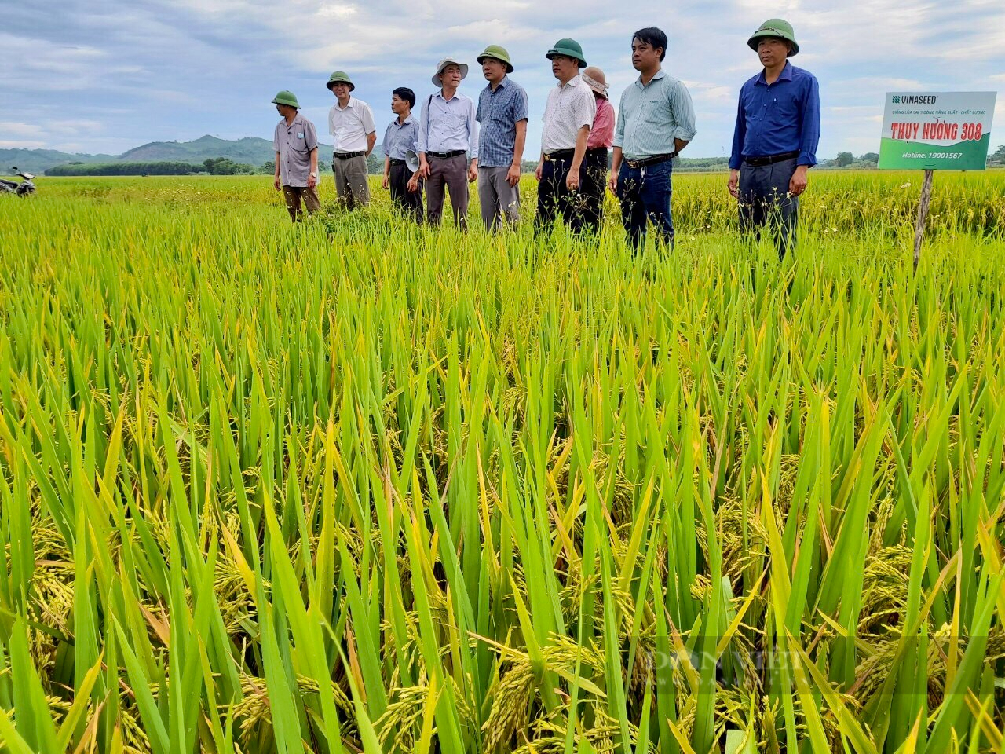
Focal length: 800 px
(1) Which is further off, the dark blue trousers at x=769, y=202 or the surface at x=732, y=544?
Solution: the dark blue trousers at x=769, y=202
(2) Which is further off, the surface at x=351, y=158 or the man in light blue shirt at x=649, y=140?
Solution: the surface at x=351, y=158
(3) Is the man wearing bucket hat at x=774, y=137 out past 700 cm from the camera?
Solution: nope
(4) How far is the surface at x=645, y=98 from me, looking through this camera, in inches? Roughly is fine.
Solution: 171 in
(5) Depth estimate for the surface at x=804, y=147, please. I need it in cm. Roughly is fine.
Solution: 403 cm
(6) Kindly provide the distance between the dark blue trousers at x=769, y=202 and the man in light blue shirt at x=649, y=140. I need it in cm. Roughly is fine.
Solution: 72 cm
